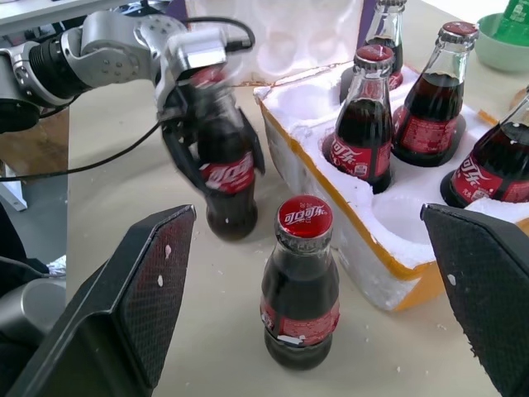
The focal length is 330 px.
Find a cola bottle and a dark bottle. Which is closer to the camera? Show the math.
Cola bottle: at (300, 306), depth ≈ 19.5 cm
Dark bottle: at (494, 169), depth ≈ 23.8 cm
Comparison: 19.5 < 23.8
Closer to the camera: cola bottle
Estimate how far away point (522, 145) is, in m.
0.22
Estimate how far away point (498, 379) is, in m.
0.07
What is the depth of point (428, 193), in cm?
29.3
